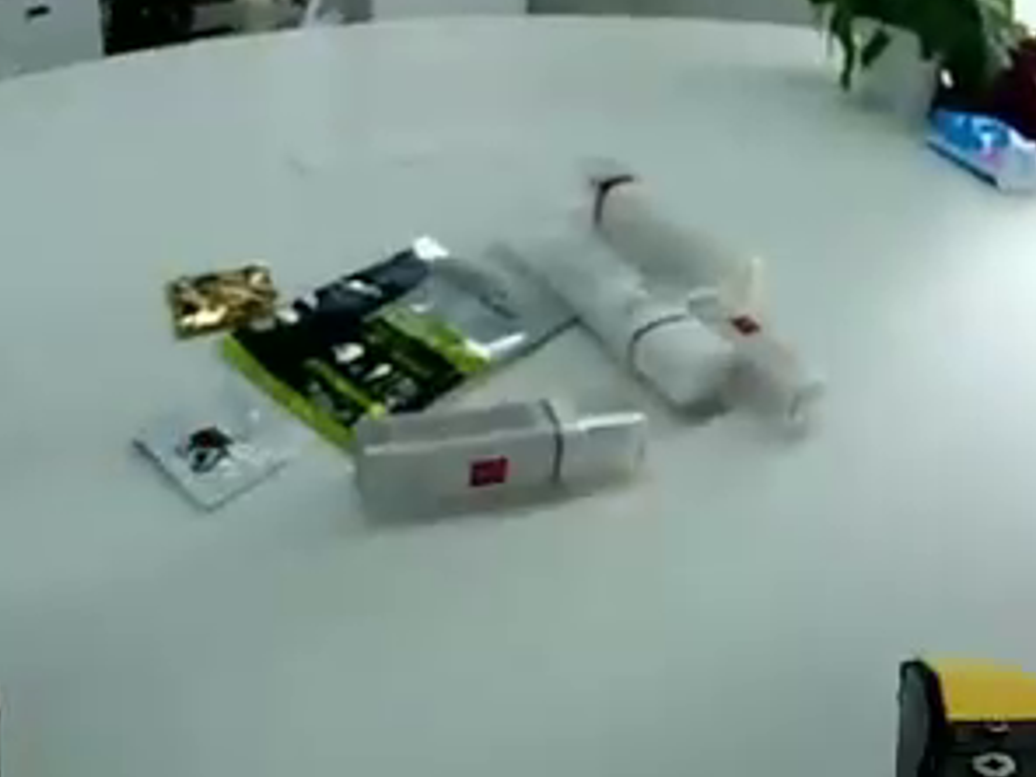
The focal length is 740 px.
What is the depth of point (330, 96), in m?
0.770
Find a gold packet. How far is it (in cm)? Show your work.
Location: (211, 302)
Endpoints: (169, 310), (276, 289)
Size in the image = √((276 - 169)² + (310 - 289)²) = 109 px
True size ≈ 6.5 cm
Depth = focal length · true size / size in the image = 740 · 6.5 / 109 = 44.1 cm
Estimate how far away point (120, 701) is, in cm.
21.2
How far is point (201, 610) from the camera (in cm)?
24.7
